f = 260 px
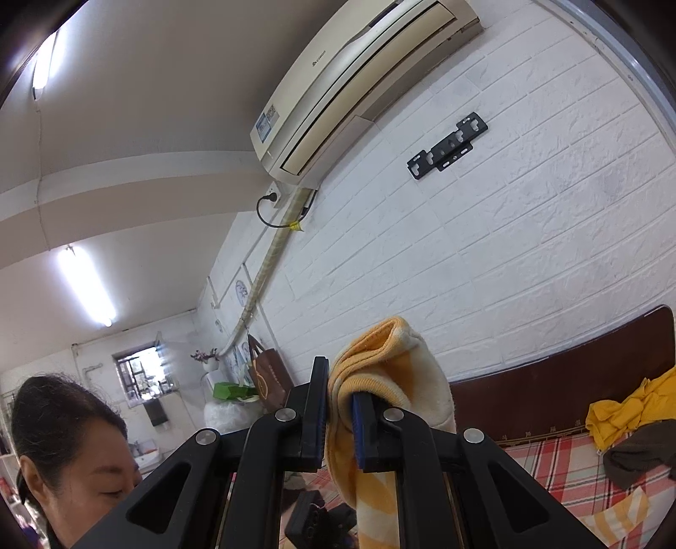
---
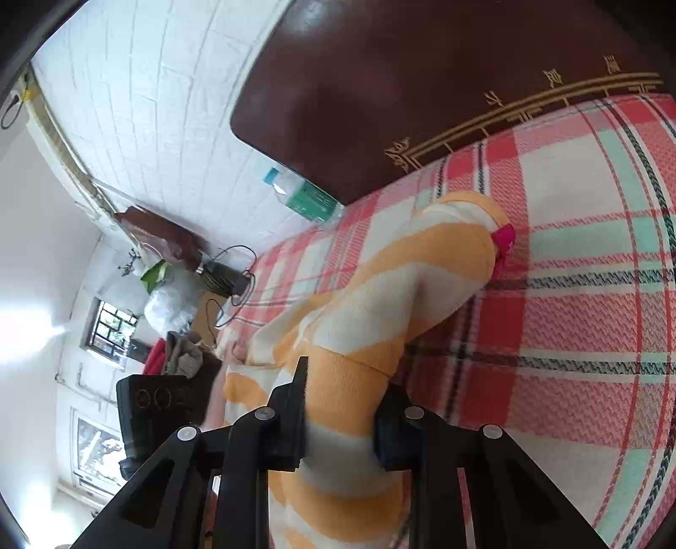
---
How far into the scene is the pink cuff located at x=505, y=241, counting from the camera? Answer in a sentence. It's about 111 mm away.
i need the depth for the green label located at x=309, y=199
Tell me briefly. 413 mm.
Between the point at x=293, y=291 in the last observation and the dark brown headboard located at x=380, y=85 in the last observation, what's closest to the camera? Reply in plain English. Closer: the dark brown headboard located at x=380, y=85 in the last observation
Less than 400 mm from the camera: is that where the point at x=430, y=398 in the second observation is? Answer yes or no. yes
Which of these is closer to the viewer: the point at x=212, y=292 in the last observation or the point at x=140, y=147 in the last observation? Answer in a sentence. That would be the point at x=140, y=147 in the last observation.
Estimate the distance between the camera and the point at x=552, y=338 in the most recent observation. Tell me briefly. Around 100 mm.
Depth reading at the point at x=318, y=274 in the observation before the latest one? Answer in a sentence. It's 970 mm away.
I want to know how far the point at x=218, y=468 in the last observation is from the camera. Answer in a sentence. It's about 64 mm away.
